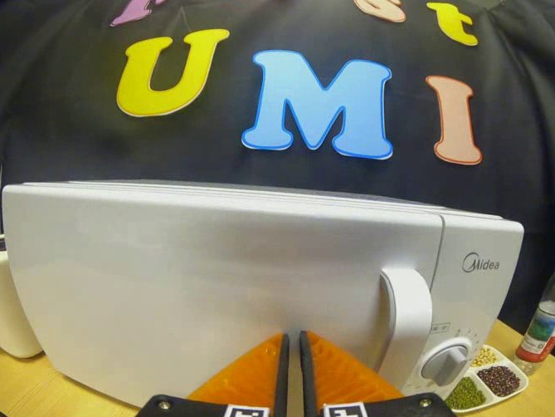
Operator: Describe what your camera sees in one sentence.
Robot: A white Midea microwave sits on a light wooden surface in front of a black backdrop with colourful letters, with orange gripper fingers in the foreground and a divided tray of small beans or grains and a bottle at the right.
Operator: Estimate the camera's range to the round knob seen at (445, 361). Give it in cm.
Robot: 12.3 centimeters
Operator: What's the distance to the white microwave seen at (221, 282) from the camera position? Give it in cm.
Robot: 12.9 centimeters
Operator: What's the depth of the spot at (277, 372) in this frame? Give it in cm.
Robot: 9.5 centimeters
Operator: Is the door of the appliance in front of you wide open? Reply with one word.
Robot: No
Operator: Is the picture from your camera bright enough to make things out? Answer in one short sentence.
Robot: Yes, the scene is brightly lit and easy to make out.
